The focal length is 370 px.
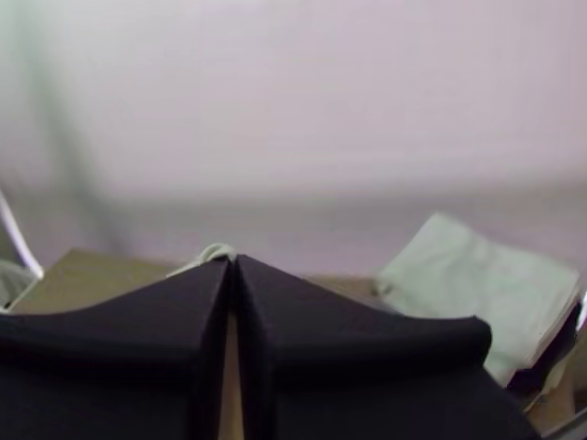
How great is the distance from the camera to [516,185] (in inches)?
24.37

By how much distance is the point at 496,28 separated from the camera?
0.46 m

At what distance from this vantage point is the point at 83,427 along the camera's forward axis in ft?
0.10

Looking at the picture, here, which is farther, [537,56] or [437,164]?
[437,164]

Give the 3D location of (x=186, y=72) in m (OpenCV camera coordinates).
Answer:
(-0.194, -0.272, 0.620)

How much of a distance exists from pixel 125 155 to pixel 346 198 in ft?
1.65

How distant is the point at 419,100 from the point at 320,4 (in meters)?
0.23

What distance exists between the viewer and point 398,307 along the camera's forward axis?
54.6 centimetres

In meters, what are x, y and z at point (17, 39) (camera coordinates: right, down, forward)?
(-0.670, -0.430, 0.627)

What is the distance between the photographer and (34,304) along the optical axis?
2.463 ft

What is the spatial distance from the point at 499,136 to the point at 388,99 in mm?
219

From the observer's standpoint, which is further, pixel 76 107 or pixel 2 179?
pixel 2 179

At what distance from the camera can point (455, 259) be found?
0.50m

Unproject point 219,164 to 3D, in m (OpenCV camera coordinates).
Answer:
(-0.149, -0.112, 0.727)

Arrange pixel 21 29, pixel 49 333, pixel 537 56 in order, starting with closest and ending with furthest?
1. pixel 49 333
2. pixel 537 56
3. pixel 21 29

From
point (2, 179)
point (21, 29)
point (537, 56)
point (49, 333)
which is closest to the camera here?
point (49, 333)

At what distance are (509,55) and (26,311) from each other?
1173 millimetres

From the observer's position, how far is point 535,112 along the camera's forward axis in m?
0.53

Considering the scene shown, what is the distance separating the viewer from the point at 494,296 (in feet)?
1.43

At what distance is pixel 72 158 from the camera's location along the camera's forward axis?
81.2 centimetres

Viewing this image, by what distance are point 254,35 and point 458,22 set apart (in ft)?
1.12

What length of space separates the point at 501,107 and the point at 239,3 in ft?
1.58

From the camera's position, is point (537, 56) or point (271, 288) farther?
point (537, 56)
